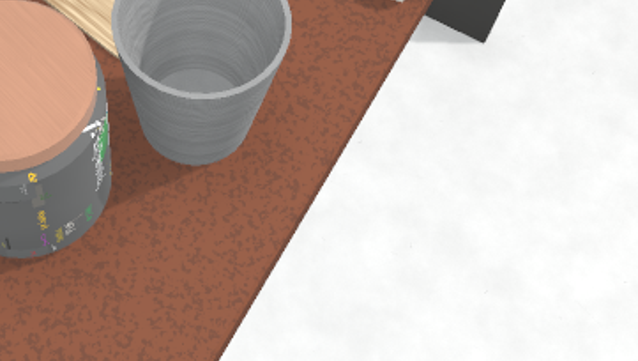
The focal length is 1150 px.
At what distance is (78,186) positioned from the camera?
521 mm

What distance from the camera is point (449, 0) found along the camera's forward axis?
1.594 meters

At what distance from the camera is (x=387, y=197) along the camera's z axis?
4.983ft

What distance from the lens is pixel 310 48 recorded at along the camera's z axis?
64.0 cm

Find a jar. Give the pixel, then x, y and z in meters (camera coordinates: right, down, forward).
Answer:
(13, 126), at (-0.129, -0.022, 0.476)

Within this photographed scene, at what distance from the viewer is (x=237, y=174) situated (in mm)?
602
